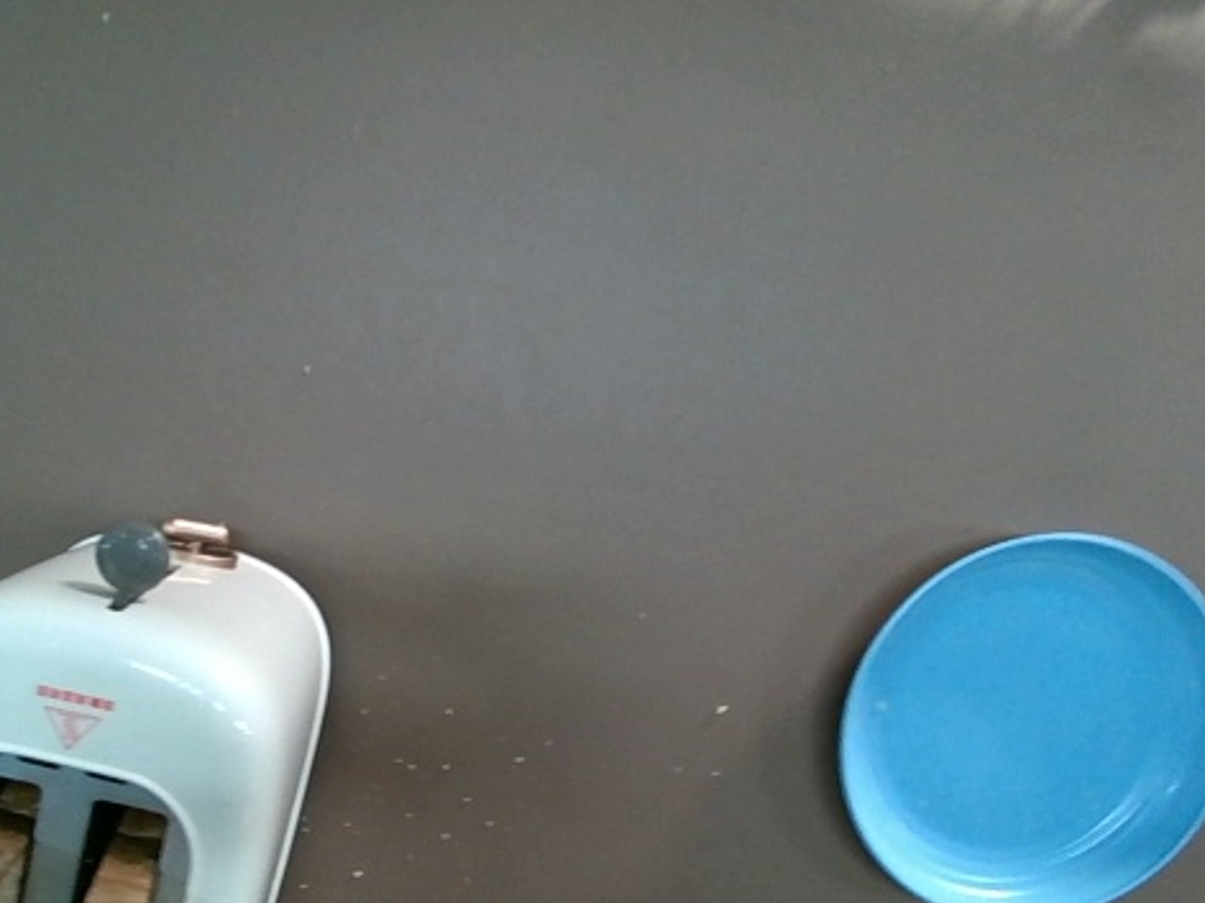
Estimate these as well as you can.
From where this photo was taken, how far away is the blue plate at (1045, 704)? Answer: It's 49.8 cm away.
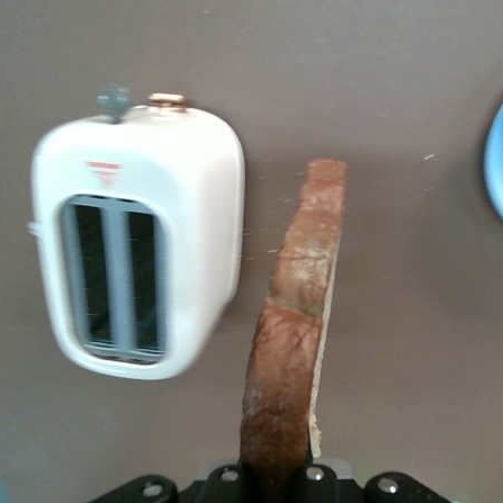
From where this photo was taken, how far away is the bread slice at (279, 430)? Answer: It's 11.7 cm away.
